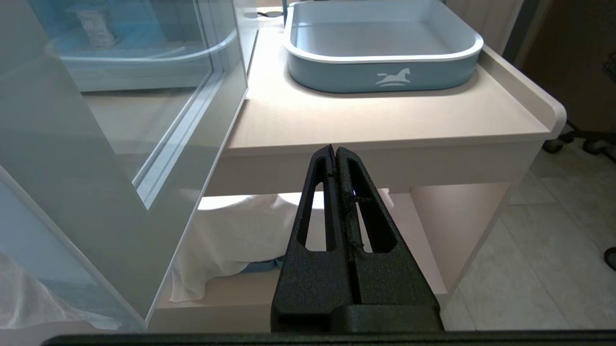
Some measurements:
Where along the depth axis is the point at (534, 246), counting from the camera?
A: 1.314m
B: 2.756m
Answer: A
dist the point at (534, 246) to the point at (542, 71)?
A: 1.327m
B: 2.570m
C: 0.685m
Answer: A
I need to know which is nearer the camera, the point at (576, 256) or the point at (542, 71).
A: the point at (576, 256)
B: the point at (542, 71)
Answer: A
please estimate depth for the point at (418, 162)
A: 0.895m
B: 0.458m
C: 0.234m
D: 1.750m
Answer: B
